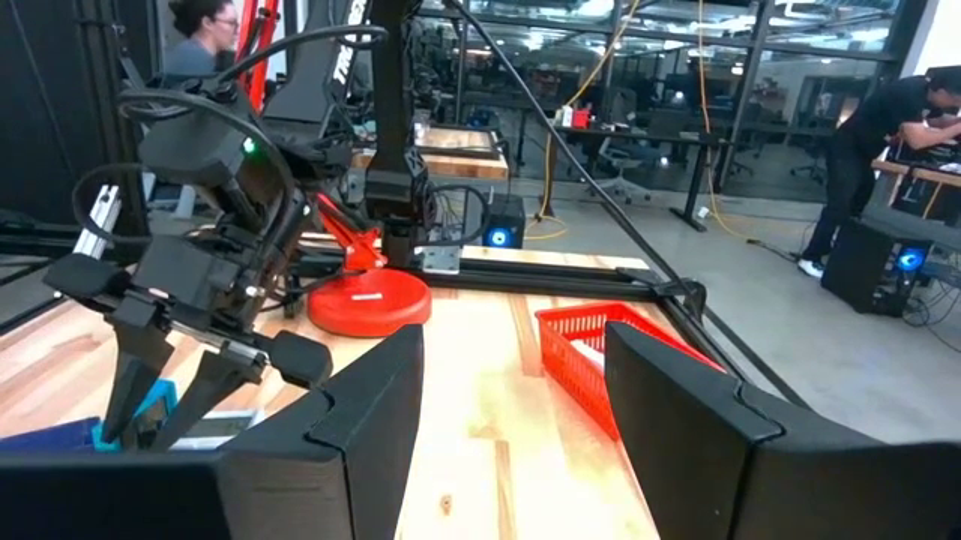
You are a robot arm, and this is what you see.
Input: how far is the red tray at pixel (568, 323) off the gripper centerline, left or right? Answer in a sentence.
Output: To line the gripper up with the red tray at pixel (568, 323), it needs to move 8.4 centimeters to the right.
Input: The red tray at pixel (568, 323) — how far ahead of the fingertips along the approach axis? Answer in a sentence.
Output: Along where the gripper points, the separation between its tips and the red tray at pixel (568, 323) is 36.4 centimeters.
